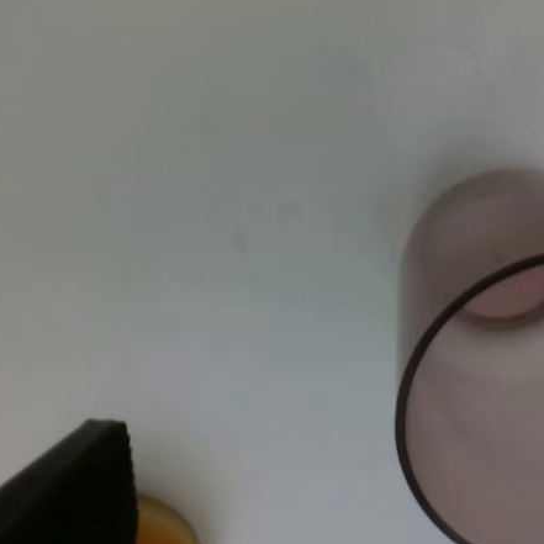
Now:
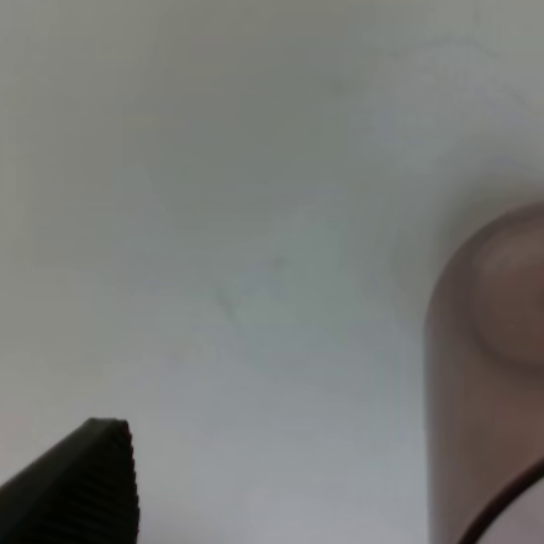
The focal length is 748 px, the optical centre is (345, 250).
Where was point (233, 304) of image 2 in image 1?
[245, 237]
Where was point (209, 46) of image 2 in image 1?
[252, 14]
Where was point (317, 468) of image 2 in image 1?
[300, 391]
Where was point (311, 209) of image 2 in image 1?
[320, 159]
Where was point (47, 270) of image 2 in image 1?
[87, 194]
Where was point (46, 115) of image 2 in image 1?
[107, 58]
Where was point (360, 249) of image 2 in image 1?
[358, 198]
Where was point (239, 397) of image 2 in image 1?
[240, 322]
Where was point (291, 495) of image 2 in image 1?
[274, 415]
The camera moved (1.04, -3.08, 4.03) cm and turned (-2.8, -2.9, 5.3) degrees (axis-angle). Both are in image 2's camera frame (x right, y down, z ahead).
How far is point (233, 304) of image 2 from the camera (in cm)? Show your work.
Same point in image 1: (245, 237)
Lens distortion: small
Corrected for the turn = (245, 237) rotated by (2.8, 2.9, -5.3) degrees = (281, 208)
Disparity in y = 208 - 304 = -96 px
Pixels from centre = 208 - 250 = -42 px
Depth = (focal length × move down - pixels from centre × move ahead) / disparity = (748 × (-3.08) - (-42) × 4.03) / (-96) = (-2303.84 - (-169.26)) / (-96) = -2134.58 / (-96) = 22.2 cm
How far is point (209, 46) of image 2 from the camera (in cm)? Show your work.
Same point in image 1: (252, 14)
Lens distortion: small
Corrected for the turn = (252, 14) rotated by (2.8, 2.9, -5.3) degrees = (266, -17)
Disparity in y = -17 - 46 = -63 px
Pixels from centre = -17 - 250 = -267 px
Depth = (focal length × move down - pixels from centre × move ahead) / disparity = (748 × (-3.08) - (-267) × 4.03) / (-63) = (-2303.84 - (-1076.01)) / (-63) = -1227.83 / (-63) = 19.5 cm
